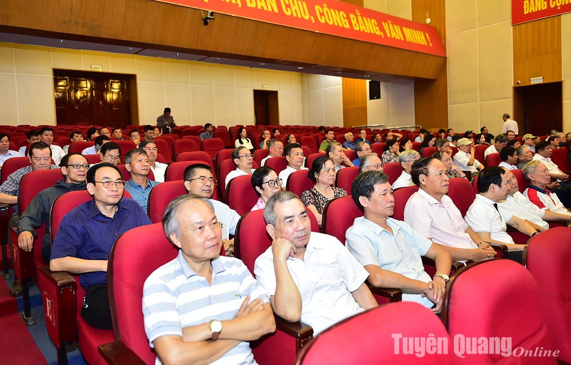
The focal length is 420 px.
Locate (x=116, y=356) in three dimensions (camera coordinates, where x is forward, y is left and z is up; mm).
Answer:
(1318, 525, -542)

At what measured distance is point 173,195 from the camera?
278cm

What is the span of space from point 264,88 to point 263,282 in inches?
544

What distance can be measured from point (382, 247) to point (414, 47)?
10.9 metres

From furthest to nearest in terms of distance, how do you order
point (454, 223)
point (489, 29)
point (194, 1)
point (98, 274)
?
1. point (489, 29)
2. point (194, 1)
3. point (454, 223)
4. point (98, 274)

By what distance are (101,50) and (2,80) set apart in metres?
4.16

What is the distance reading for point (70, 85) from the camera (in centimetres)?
1122

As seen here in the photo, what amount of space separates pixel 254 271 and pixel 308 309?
0.26m

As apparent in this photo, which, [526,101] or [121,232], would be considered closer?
[121,232]

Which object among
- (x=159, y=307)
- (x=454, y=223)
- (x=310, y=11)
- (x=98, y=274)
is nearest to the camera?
(x=159, y=307)

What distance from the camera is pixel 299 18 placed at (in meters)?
9.06

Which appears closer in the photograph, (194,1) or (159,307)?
(159,307)

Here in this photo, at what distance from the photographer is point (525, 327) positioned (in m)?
1.10

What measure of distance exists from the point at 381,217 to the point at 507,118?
10.0 meters

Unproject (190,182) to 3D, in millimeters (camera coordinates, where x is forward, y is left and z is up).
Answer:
(2789, 628, 3)

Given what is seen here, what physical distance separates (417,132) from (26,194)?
936 centimetres

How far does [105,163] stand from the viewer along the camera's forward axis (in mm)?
2334

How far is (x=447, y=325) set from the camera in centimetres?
102

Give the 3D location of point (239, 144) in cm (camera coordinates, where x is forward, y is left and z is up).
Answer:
(766, 83, 68)

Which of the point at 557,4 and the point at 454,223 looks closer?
the point at 454,223

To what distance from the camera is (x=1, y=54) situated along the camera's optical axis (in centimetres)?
984

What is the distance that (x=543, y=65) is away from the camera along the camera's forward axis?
10492mm

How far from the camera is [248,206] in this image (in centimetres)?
324
